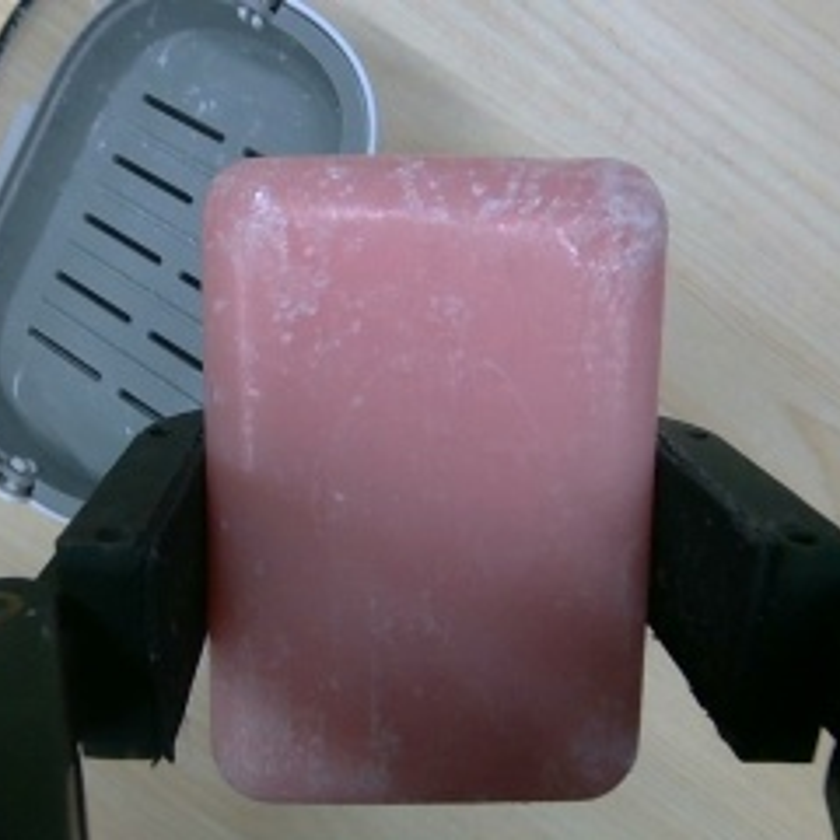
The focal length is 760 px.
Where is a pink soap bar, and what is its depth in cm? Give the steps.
Position in the image: (432, 295)
Opposite edges: (211, 479), (652, 479)
Apparent size = 652 - 211 = 441 px
Actual size ≈ 4.6 cm
Distance = focal length · actual size / apparent size = 760 · 4.6 / 441 = 7.9 cm
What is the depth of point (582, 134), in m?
0.21
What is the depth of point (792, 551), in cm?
6.6
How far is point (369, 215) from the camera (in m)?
0.07
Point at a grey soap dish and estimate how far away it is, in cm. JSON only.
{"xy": [40, 330], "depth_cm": 19.6}
